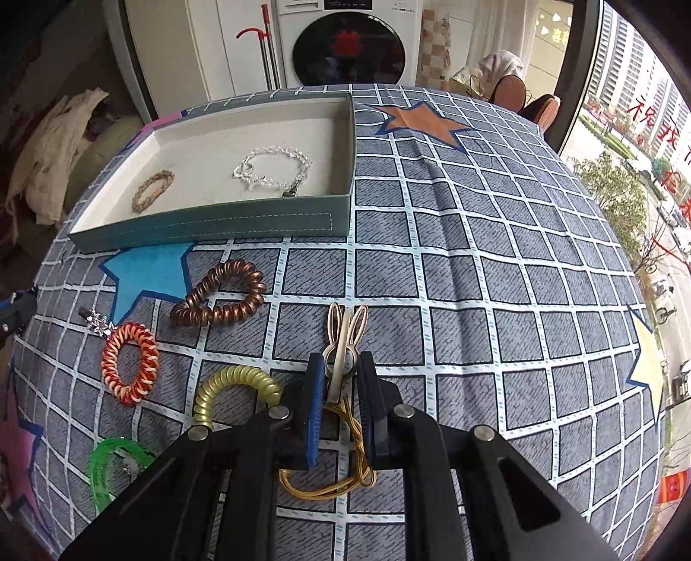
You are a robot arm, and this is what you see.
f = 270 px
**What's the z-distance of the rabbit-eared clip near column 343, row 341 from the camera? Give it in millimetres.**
About 138 mm from the camera.

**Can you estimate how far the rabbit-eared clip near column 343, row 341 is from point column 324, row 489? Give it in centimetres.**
Just about 7.7 cm.

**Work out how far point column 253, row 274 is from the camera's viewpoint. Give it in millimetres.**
Estimated at 147 mm.

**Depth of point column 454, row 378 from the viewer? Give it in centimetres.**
Looks like 12.7 cm.

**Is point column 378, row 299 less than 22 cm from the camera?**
yes

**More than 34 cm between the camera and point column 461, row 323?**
no

